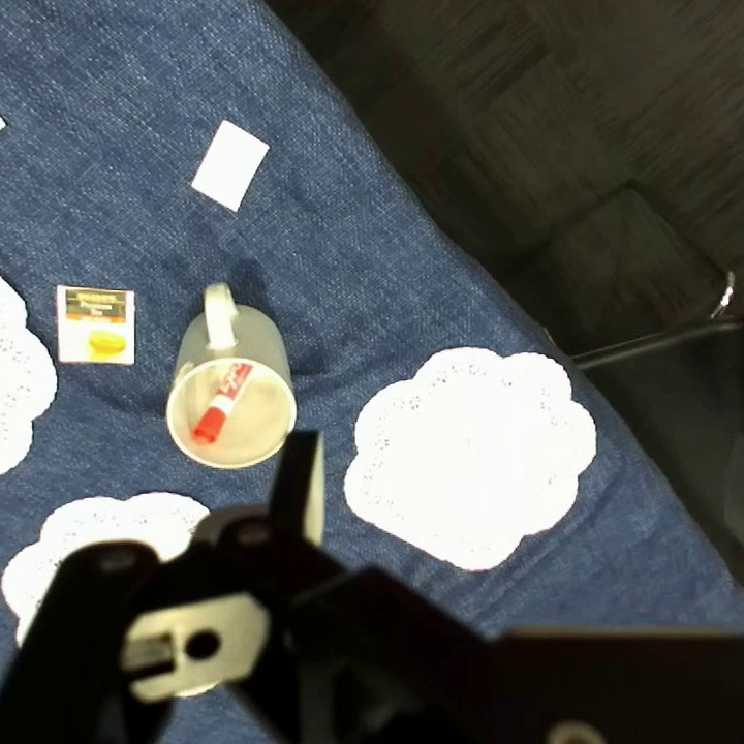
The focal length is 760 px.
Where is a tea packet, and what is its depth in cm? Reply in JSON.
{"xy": [96, 327], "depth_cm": 61.3}
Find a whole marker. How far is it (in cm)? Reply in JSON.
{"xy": [219, 406], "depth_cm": 53.6}
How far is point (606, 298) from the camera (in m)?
1.595
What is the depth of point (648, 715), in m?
0.082
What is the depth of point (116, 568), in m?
0.104
